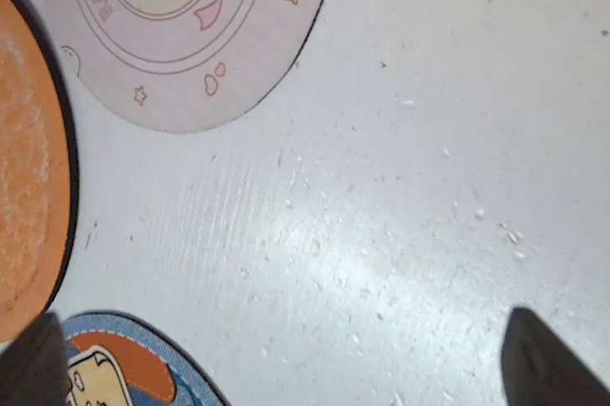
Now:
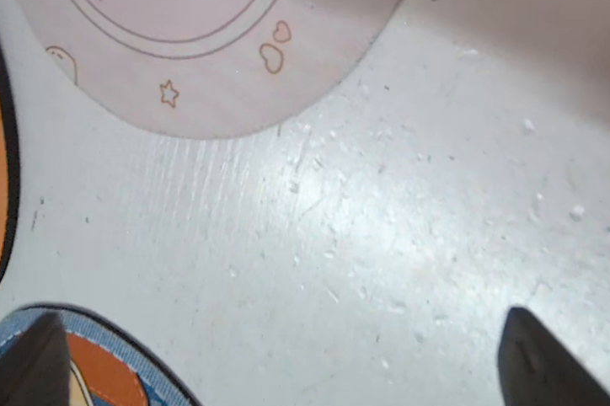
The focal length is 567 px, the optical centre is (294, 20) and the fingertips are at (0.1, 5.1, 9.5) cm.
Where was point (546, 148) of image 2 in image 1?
[458, 168]
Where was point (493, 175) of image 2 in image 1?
[425, 189]
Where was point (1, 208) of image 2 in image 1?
[62, 231]
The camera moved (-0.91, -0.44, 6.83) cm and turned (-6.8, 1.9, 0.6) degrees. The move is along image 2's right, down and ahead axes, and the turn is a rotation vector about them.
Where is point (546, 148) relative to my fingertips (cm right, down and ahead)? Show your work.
In image 1: (458, 168)
Lens distortion: small
Without the rotation = (458, 168) rotated by (6.8, -1.9, -0.6) degrees = (435, 95)
Shift in x = 435 - 546 = -111 px
Pixels from centre = 435 - 294 = 141 px
Depth = (focal length · move right - pixels from centre · move ahead) / shift = (567 · (-0.91) - 141 · 6.83) / (-111) = (-515.97 - 963.03) / (-111) = -1479 / (-111) = 13.3 cm
Right of the camera ≈ 5.9 cm
Down from the camera ≈ 2.8 cm
From the fingertips = (right, down, depth) - fingertips = (5.9, 2.8, 13.3) - (0.1, 5.1, 9.5) = (5.8, -2.3, 3.8) cm
Between the fingers? no
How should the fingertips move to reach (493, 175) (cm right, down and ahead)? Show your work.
In image 1: (425, 189)
Lens distortion: small
Without the rotation = (425, 189) rotated by (6.8, -1.9, -0.6) degrees = (403, 116)
Shift in x = 403 - 493 = -90 px
Pixels from centre = 403 - 294 = 109 px
Depth = (focal length · move right - pixels from centre · move ahead) / shift = (567 · (-0.91) - 109 · 6.83) / (-90) = (-515.97 - 744.47) / (-90) = -1260.44 / (-90) = 14.0 cm
Right of the camera ≈ 4.9 cm
Down from the camera ≈ 3.6 cm
From the fingertips = (right, down, depth) - fingertips = (4.9, 3.6, 14.0) - (0.1, 5.1, 9.5) = (4.8, -1.5, 4.5) cm
Between the fingers? no
